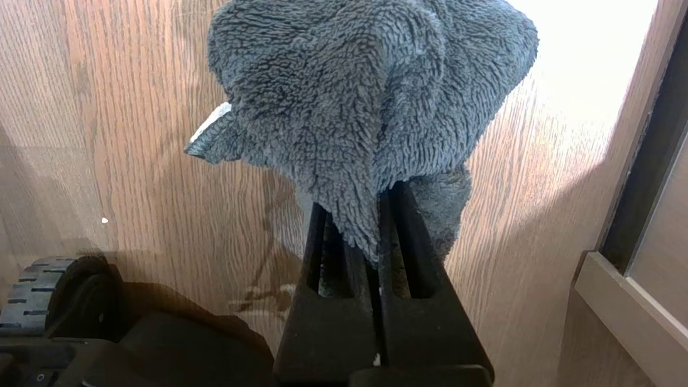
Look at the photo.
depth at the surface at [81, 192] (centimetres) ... 47.3
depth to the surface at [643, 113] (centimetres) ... 47.4
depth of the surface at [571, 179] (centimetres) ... 50.5
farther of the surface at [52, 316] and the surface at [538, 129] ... surface at [538, 129]
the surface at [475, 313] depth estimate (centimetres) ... 59.0
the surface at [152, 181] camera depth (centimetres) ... 47.1
